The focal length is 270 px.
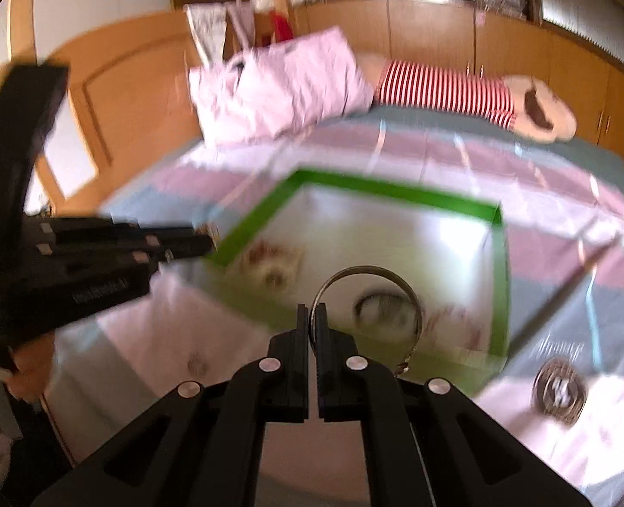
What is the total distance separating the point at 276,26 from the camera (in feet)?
2.780

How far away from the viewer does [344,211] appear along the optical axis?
377 millimetres

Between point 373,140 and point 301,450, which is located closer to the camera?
point 301,450

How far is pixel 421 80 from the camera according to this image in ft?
2.484

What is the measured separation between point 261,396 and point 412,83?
1037 mm

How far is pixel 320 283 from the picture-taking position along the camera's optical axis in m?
0.302

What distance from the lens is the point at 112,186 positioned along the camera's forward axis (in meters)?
0.512

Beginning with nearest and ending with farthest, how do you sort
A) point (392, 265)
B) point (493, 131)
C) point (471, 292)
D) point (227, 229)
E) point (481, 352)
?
1. point (481, 352)
2. point (471, 292)
3. point (392, 265)
4. point (227, 229)
5. point (493, 131)

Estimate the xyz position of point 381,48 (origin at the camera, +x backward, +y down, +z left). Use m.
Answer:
(-0.899, -0.917, -0.316)

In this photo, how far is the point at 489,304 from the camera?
8.41 inches

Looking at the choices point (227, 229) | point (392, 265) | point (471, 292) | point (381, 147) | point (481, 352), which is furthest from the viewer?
point (381, 147)

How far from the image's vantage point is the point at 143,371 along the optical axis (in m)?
0.233

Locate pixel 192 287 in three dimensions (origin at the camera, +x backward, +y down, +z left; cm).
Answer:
(-31.8, 4.5, 15.6)

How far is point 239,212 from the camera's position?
0.424m

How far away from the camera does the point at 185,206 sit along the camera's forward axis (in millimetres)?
463

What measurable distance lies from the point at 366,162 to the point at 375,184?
0.206 m

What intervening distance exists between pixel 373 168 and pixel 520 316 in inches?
14.63

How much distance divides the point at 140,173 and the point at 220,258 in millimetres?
526

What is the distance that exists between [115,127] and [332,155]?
544 mm

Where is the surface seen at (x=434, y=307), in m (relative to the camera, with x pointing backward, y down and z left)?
(-0.258, 0.058, -0.130)

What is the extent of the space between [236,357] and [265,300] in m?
0.081

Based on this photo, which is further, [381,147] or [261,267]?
[381,147]

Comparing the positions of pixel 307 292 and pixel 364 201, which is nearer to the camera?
pixel 307 292
